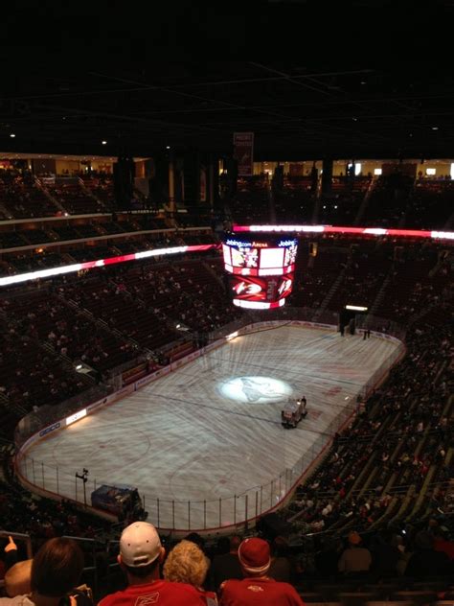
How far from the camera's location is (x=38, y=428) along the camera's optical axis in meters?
24.5

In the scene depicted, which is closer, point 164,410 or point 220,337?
point 164,410

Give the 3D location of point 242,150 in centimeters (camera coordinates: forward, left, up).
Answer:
(1532, -45, 431)

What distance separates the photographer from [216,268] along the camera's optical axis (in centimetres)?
5306

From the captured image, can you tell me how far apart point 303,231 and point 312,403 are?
104ft

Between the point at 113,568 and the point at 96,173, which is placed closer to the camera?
the point at 113,568

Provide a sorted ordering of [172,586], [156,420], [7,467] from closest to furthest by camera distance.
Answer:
1. [172,586]
2. [7,467]
3. [156,420]

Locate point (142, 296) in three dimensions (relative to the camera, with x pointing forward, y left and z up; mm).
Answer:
(43000, 6719, 493)

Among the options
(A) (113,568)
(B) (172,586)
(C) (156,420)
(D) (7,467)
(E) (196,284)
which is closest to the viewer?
(B) (172,586)

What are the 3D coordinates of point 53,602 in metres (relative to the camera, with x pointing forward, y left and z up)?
(2.55, 0.82, -1.41)

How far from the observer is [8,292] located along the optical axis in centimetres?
3588

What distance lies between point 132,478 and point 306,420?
9.77m

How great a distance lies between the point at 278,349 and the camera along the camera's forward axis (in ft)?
129

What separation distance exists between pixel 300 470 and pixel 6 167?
36417 millimetres

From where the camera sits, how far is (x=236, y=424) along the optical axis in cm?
2645

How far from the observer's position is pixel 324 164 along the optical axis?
27.8m

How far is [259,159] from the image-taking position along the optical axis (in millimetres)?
33781

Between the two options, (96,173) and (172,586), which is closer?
(172,586)

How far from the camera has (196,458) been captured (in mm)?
22922

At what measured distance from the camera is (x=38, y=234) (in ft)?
133

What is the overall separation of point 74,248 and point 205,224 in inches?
454

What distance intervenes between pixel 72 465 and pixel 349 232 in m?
40.7

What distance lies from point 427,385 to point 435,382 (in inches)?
41.9
